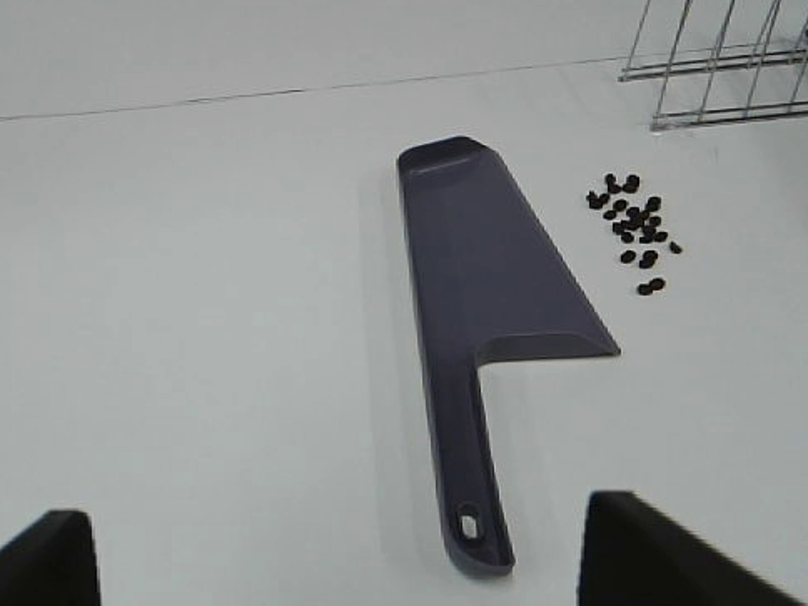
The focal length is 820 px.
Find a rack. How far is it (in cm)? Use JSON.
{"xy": [750, 54], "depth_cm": 64.0}
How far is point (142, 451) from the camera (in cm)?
42.4
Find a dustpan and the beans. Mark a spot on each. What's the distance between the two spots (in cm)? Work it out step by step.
Dustpan: pixel (491, 296), depth ≈ 48.2 cm
Beans: pixel (633, 229), depth ≈ 51.7 cm
Offset across the image ≈ 10.4 cm
Depth offset = 51.7 − 48.2 = 3.5 cm
Straight-line distance = √(offset across the image² + depth offset²) = √(10.4² + 3.5²) = 11.0 cm
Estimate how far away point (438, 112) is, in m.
0.609
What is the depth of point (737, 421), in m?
0.422
